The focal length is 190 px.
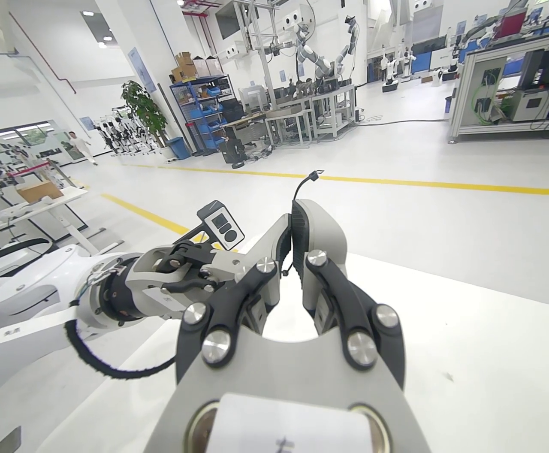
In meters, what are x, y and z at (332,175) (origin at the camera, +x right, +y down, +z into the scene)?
(0.527, -0.464, 2.452)

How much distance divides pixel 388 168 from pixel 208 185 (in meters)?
2.64

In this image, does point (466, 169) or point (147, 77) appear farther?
point (147, 77)

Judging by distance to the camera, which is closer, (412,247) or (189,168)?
(412,247)

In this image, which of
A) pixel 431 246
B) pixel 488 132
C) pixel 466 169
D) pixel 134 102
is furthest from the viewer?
pixel 134 102

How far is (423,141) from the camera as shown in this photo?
8.725 feet

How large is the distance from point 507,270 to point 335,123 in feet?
10.65

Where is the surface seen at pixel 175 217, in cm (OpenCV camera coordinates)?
(-143.0, 7.1, 236.0)

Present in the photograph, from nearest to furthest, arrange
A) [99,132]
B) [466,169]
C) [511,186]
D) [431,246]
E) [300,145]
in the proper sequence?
[431,246] < [511,186] < [466,169] < [300,145] < [99,132]

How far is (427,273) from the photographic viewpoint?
1.339ft

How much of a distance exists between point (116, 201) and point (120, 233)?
4.623ft

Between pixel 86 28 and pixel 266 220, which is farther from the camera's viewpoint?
pixel 86 28

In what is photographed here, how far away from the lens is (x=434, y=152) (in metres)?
2.33

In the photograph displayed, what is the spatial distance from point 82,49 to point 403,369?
8.01 metres

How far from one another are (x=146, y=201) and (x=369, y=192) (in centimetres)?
325.2

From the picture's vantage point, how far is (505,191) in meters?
1.52

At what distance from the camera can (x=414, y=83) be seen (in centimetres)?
534.6

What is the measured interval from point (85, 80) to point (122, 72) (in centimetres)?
85.3

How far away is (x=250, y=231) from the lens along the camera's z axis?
1.82m

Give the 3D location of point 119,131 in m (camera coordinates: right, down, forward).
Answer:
(-4.869, -2.271, 5.430)

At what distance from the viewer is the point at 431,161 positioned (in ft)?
7.09

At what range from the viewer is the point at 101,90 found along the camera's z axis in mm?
5068

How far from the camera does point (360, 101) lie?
522.7 cm
